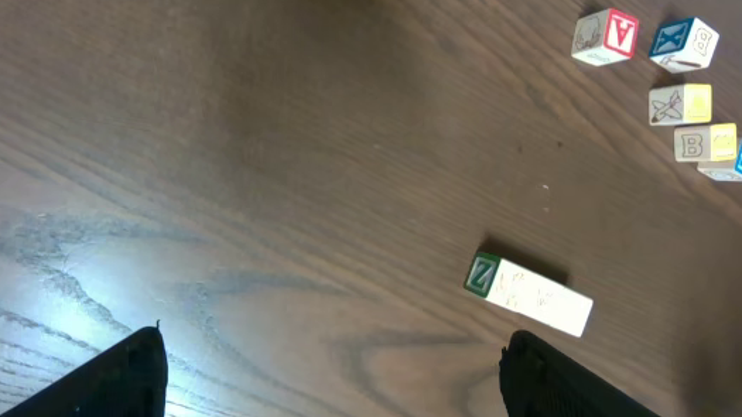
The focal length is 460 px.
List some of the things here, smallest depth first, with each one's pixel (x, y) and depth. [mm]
- wooden alphabet block: [502, 283]; 310 mm
- wooden alphabet block: [607, 37]; 325 mm
- wooden alphabet block: [690, 44]; 348 mm
- wooden alphabet block: [689, 103]; 353 mm
- wooden alphabet block: [717, 142]; 363 mm

